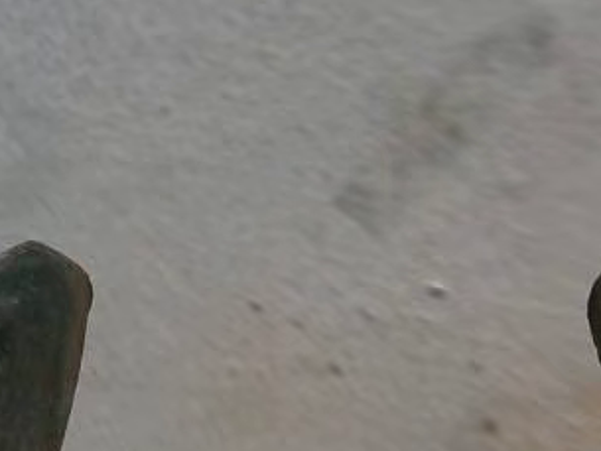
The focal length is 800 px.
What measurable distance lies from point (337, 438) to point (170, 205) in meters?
0.063

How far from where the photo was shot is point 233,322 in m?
0.166

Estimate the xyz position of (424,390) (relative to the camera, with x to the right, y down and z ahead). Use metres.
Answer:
(0.025, 0.034, 0.163)

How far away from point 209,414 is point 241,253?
0.043m

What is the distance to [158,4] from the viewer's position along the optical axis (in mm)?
140

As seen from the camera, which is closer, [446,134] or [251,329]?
[446,134]

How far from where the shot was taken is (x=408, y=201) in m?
0.146

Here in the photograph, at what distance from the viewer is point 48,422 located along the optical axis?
8.6 centimetres

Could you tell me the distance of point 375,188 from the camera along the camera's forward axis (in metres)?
0.146

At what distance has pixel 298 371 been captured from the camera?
16.8 centimetres

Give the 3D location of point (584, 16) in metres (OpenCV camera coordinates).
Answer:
(0.044, -0.033, 0.126)

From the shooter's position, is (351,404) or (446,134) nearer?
(446,134)

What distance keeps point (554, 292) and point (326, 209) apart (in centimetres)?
4.5

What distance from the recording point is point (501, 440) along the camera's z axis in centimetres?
16.4

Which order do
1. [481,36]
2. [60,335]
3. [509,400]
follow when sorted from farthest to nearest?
[509,400] > [481,36] > [60,335]

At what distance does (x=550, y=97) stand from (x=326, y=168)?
0.041 m

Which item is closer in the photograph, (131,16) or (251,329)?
(131,16)

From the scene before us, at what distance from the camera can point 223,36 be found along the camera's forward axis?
0.140 m

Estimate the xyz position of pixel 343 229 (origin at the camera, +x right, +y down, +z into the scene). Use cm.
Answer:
(0.8, 0.1, 15.1)

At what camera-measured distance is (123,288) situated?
16.9 cm

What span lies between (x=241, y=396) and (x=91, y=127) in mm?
66

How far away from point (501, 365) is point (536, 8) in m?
0.068

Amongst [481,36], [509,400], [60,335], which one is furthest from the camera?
[509,400]
